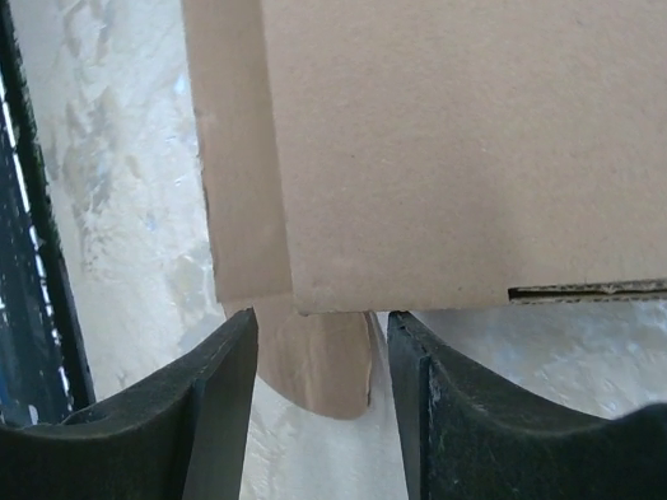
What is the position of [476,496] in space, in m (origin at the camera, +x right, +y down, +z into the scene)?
(0.019, 0.033, 0.066)

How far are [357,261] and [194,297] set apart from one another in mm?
131

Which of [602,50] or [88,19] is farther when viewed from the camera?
[88,19]

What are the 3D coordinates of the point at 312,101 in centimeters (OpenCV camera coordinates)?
(-0.6, -4.2, 14.3)

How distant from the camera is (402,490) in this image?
0.20m

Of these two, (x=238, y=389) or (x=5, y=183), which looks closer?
(x=238, y=389)

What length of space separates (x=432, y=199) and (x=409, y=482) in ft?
0.23

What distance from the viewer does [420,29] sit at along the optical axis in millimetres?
130

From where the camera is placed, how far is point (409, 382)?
0.375 ft

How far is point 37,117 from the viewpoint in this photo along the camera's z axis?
286 mm

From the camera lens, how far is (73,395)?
0.938 feet

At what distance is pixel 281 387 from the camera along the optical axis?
8.90 inches

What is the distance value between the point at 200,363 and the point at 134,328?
18.1 centimetres

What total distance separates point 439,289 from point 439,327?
0.224 feet

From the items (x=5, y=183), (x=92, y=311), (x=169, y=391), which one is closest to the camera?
(x=169, y=391)

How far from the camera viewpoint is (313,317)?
0.22 m

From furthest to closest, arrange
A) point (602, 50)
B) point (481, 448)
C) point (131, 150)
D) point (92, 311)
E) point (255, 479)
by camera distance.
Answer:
point (92, 311) > point (131, 150) > point (255, 479) > point (602, 50) > point (481, 448)

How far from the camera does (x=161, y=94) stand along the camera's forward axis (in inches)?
9.68

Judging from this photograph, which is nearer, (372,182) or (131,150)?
(372,182)

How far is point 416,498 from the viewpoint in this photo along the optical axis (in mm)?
108

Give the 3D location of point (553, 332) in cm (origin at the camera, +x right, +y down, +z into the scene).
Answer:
(7.8, 2.9, 17.7)

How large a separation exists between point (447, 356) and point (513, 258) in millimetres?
33

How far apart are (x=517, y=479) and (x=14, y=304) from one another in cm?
33.0
